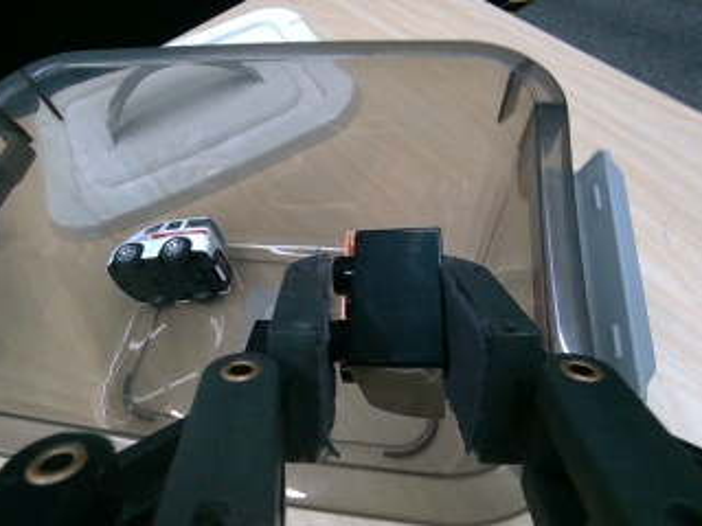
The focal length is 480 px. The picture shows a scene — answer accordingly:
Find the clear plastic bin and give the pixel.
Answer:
(536, 165)

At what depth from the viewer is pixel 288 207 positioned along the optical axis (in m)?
0.32

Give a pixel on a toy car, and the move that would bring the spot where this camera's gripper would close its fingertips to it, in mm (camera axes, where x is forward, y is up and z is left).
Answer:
[172,261], offset (137, 7, 101)

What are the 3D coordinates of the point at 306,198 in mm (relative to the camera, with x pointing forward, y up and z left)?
(319, 43, 30)

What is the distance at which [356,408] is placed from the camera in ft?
0.79

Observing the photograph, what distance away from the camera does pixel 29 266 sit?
0.32m

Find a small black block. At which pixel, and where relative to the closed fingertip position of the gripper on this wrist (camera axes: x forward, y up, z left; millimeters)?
(393,296), offset (-15, 0, -2)

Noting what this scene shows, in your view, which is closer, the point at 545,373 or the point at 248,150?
the point at 545,373

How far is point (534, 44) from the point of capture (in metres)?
0.37

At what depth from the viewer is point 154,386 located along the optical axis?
261mm

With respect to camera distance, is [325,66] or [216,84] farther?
[216,84]

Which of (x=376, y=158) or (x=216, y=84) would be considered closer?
(x=376, y=158)

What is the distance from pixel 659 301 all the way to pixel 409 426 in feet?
0.49

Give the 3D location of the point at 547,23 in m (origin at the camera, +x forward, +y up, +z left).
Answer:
(1.355, 0.682, -0.557)

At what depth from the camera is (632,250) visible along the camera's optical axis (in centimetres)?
14.9

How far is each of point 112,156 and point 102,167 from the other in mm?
12

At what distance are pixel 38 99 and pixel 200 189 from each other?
0.12 metres

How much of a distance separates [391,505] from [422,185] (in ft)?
0.78

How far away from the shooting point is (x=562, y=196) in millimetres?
142

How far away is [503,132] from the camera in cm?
18.6
